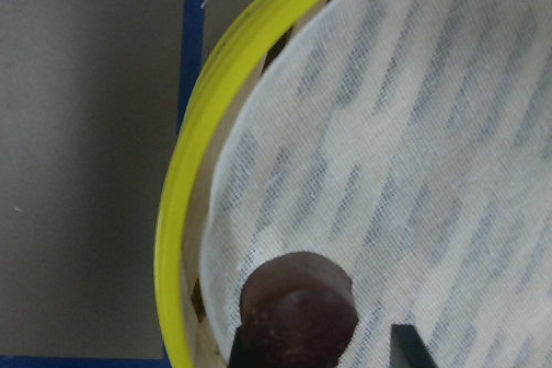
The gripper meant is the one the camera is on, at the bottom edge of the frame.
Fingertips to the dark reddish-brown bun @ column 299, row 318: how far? 0.024 m.
